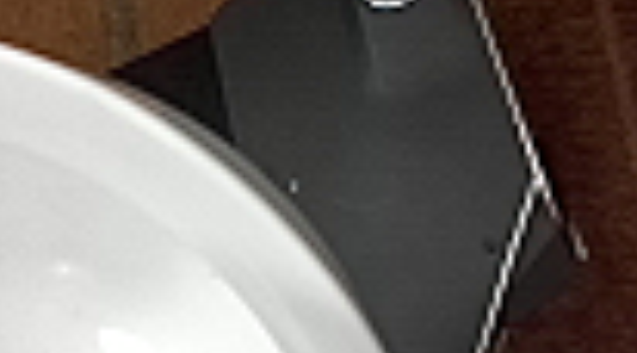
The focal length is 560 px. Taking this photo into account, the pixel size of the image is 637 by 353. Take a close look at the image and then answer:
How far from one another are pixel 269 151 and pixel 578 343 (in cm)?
43.9

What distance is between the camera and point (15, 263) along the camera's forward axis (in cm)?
14.1

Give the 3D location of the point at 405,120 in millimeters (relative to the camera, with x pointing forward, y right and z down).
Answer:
(439, 64, -42)

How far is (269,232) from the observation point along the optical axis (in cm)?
11.0

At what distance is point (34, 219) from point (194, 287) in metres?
0.046

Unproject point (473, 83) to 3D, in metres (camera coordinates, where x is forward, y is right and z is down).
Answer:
(0.432, 0.112, -0.068)

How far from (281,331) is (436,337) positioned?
31.2cm

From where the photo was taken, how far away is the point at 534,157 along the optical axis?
41.3cm

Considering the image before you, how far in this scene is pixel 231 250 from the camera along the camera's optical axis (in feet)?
0.384

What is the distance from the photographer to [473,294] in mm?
407

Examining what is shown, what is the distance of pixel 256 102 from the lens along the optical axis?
19.09 inches

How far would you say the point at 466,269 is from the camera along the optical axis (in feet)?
1.354

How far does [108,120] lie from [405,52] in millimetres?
365

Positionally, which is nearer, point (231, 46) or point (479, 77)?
point (479, 77)

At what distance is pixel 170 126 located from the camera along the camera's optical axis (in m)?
0.113

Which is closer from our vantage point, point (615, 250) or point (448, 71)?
point (448, 71)

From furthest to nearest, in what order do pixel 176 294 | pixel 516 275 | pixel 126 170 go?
pixel 516 275
pixel 176 294
pixel 126 170

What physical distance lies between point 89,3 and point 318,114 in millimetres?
622

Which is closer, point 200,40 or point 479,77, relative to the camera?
point 479,77

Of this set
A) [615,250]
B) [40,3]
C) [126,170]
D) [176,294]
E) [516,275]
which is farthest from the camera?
[40,3]

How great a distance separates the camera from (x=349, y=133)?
17.85 inches

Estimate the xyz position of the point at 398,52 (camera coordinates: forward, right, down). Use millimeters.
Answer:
(450, 61, -96)

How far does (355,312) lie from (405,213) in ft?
1.063
